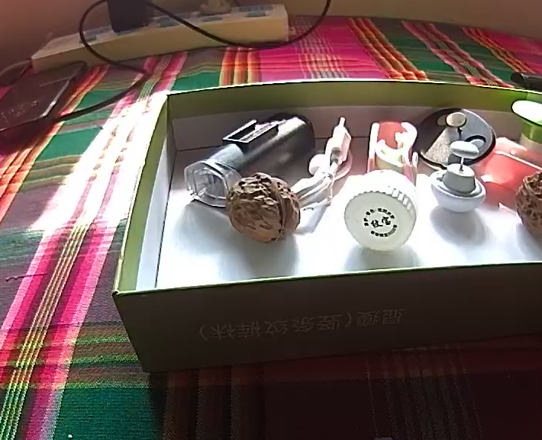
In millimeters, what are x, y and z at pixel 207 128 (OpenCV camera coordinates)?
(-34, -50, 249)

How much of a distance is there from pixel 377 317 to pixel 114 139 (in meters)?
0.21

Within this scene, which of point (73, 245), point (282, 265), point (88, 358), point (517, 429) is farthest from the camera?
point (73, 245)

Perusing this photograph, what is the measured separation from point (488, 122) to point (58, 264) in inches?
9.34

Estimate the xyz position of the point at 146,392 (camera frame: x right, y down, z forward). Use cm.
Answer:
(-4.0, 5.3, 13.8)

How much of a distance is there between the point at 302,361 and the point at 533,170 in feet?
0.50

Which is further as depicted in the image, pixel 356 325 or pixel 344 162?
pixel 344 162

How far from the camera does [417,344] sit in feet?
0.46

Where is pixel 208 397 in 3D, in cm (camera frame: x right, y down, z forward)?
(-2.0, 5.3, 13.5)

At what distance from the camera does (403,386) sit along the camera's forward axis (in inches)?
5.30

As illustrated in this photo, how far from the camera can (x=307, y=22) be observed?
0.51 meters

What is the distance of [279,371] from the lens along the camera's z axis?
5.55 inches

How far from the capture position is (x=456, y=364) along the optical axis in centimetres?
13.9

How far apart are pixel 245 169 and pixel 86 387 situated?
0.360 feet

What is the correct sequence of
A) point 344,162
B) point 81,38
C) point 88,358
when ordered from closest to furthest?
1. point 88,358
2. point 344,162
3. point 81,38

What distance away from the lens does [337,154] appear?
22.1 centimetres

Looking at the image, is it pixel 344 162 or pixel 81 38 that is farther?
pixel 81 38

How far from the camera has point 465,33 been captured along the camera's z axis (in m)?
0.50

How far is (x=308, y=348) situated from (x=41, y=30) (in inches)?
22.36

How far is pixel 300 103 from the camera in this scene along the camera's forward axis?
0.799 feet

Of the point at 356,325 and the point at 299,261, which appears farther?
the point at 299,261

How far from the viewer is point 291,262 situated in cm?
17.9

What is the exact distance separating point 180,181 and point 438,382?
0.501ft
